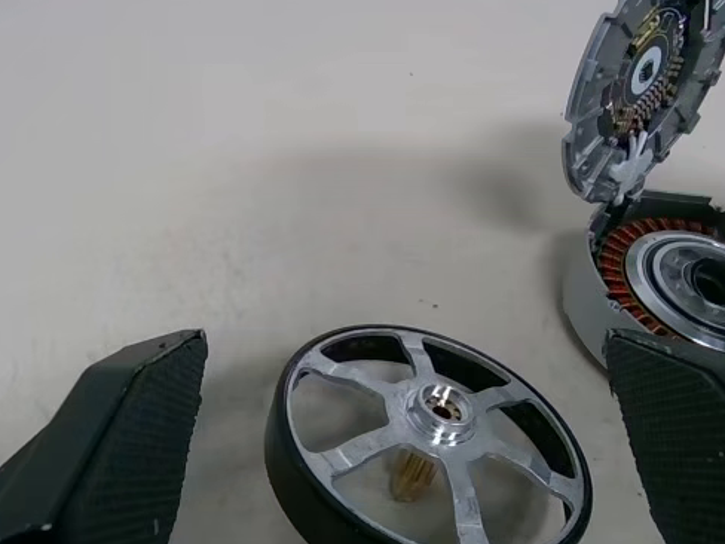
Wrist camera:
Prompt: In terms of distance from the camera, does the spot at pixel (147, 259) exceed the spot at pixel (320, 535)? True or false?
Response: true

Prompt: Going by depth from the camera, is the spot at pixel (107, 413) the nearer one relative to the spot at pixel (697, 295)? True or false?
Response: true

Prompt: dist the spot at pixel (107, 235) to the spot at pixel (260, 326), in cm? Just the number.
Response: 7.2

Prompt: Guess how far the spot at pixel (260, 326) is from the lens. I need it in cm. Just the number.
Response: 19.3

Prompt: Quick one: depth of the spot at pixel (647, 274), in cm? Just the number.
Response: 20.3

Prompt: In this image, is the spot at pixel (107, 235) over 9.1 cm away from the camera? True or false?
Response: true

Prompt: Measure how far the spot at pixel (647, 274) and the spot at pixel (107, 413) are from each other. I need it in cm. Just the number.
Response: 18.7

